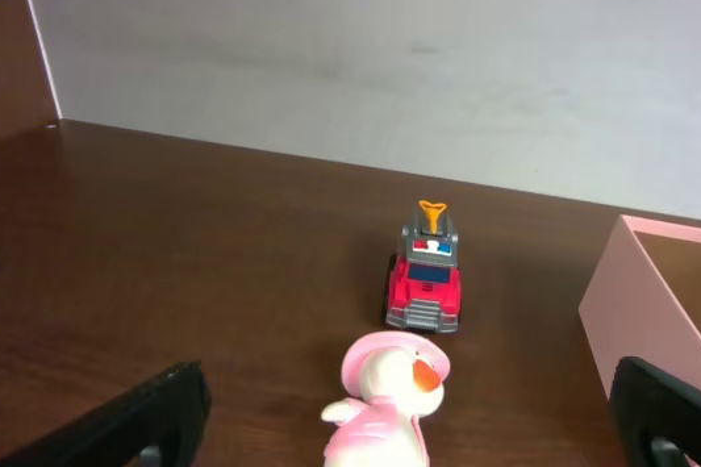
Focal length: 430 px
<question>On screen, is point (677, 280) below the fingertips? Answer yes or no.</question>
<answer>No.</answer>
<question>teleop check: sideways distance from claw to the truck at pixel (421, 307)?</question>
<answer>Right by 7 mm.</answer>
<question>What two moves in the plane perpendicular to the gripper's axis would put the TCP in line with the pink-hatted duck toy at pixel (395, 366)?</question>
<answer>Left by 9 mm / down by 101 mm.</answer>
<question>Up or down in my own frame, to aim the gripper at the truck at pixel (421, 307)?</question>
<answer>Down.</answer>
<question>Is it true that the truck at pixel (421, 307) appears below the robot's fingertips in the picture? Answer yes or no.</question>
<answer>No.</answer>
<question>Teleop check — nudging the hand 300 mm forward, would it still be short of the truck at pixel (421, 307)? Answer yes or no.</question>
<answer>No.</answer>
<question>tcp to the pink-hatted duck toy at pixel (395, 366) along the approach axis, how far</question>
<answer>110 mm.</answer>
